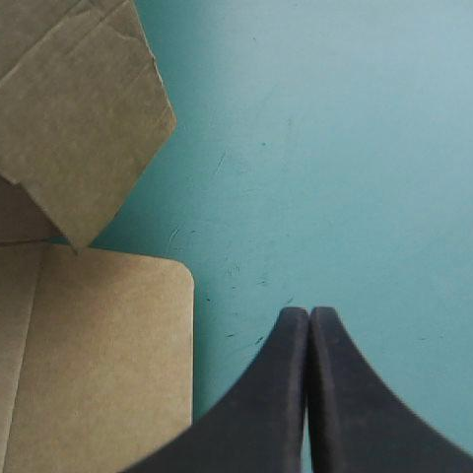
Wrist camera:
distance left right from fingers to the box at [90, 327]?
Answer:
Left 0.13 meters.
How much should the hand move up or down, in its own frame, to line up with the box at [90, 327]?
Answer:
Down 0.09 meters.
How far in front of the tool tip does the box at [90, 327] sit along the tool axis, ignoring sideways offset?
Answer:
0.14 meters.
